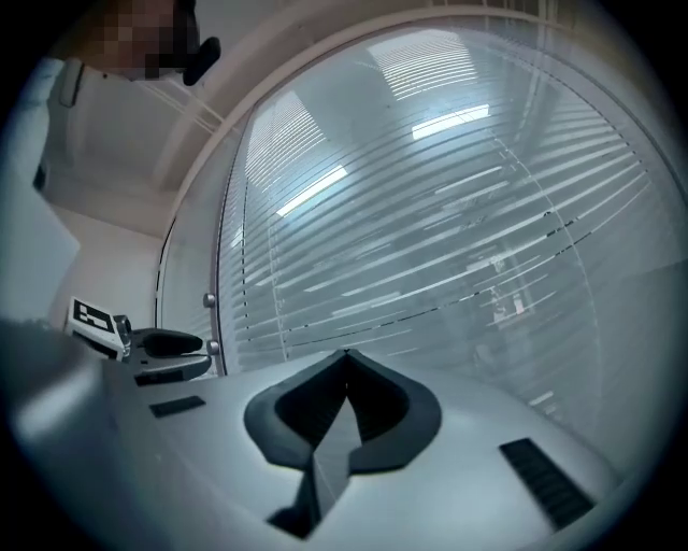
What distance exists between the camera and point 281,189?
0.930ft

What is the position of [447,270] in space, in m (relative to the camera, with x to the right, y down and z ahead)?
(0.099, -0.002, 0.142)

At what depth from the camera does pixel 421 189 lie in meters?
0.167

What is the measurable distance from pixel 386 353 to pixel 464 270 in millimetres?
112

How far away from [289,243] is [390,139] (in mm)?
223

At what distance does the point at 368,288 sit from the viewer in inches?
6.87

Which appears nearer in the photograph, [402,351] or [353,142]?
[402,351]

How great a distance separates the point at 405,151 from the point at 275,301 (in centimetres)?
28.5

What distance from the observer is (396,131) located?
19.7 cm

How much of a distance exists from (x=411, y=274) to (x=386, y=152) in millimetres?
179

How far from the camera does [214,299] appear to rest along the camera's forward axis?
0.284m

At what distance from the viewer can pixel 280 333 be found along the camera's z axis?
0.217 m

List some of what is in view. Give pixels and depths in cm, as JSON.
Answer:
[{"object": "slats", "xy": [452, 214], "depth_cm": 14.7}]

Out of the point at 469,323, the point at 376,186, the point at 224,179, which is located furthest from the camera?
the point at 224,179

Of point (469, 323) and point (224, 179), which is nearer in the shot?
point (469, 323)

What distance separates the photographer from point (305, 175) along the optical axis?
0.260 metres

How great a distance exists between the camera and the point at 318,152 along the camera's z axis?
26.1cm

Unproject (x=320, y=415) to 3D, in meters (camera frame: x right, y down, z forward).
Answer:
(-0.014, 0.083, 0.076)
